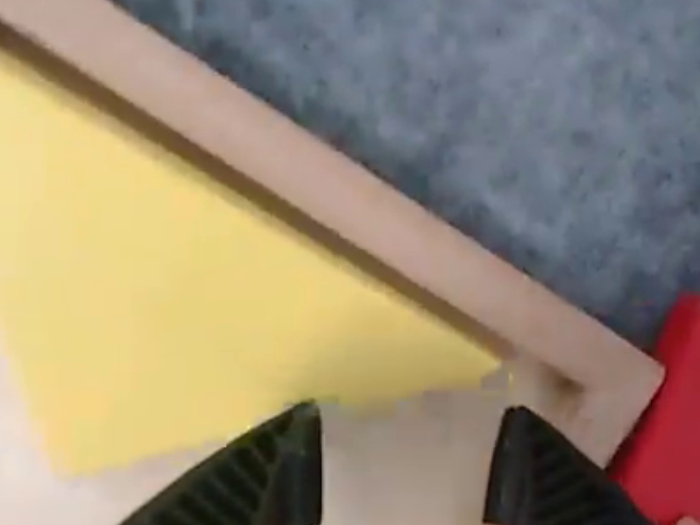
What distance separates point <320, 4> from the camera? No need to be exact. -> 12 centimeters
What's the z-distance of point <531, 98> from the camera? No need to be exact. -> 12 centimeters
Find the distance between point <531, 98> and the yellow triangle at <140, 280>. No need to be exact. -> 7 centimeters
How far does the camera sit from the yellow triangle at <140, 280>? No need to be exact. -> 12 centimeters
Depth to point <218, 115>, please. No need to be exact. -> 11 centimeters
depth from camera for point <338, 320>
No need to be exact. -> 12 centimeters
